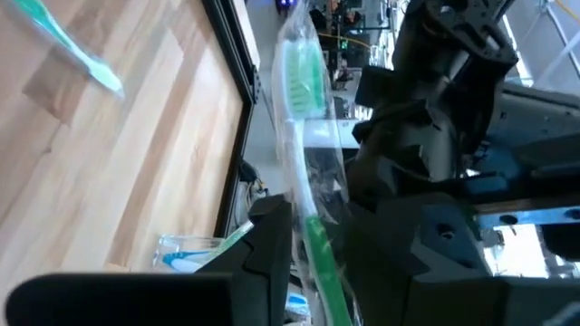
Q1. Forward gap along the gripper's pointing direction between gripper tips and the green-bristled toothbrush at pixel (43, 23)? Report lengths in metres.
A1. 0.130

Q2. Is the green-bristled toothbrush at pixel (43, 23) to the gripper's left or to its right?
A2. left

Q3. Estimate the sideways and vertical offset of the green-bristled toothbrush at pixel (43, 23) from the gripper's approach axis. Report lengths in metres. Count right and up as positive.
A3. -0.185, 0.076

